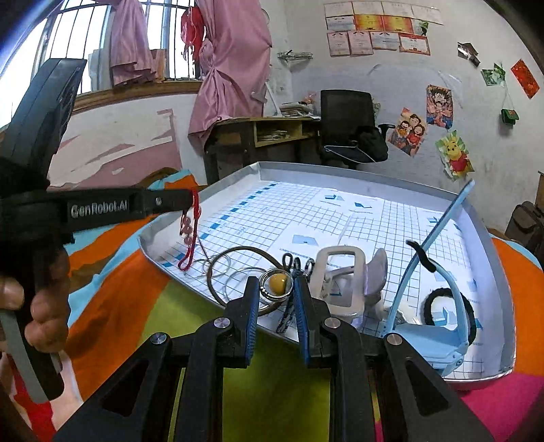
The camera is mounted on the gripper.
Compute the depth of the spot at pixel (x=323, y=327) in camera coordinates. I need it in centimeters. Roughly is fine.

7 centimeters

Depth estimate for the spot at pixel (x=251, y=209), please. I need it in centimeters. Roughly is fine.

27 centimeters

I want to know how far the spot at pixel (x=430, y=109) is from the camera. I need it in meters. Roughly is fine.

1.16 meters

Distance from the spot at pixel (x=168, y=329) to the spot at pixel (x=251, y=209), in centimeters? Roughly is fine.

18 centimeters

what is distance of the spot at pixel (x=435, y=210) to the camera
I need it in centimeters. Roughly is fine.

23 centimeters

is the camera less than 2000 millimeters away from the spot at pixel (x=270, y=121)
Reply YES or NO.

YES

